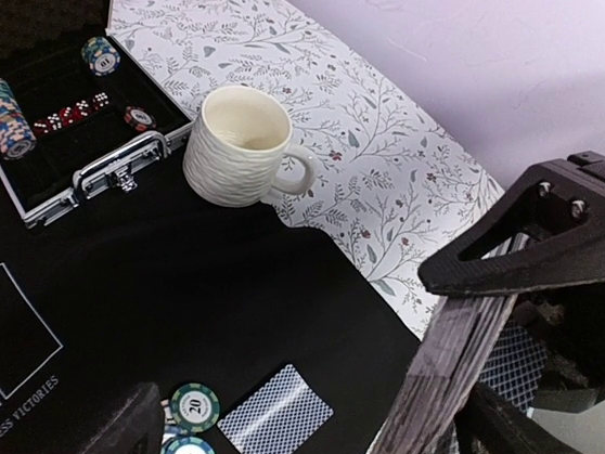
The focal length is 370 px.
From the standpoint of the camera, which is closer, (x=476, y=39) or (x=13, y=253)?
(x=13, y=253)

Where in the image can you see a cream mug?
(242, 144)

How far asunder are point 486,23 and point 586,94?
0.21 meters

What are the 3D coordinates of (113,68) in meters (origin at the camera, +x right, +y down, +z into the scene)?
(-0.234, -0.194, 0.386)

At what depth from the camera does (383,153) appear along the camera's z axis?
0.51 meters

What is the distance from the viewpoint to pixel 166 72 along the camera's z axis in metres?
0.44

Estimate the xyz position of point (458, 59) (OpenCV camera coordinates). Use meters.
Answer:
(0.286, -0.309, 0.592)

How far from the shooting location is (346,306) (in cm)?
35.7

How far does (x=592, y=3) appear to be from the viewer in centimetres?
38.3

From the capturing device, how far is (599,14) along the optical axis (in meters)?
0.39

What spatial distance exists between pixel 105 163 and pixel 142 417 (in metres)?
0.28

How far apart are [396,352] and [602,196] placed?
0.30 metres

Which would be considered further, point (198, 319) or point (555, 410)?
point (198, 319)

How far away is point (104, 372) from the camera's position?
0.822 ft

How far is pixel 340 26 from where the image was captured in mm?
702

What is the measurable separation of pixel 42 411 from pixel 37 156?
23.6 cm

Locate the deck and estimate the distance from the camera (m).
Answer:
(448,383), 0.086 m

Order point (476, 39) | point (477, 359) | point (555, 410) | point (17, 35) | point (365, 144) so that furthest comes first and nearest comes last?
point (476, 39)
point (365, 144)
point (17, 35)
point (555, 410)
point (477, 359)

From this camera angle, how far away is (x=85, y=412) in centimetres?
22.9
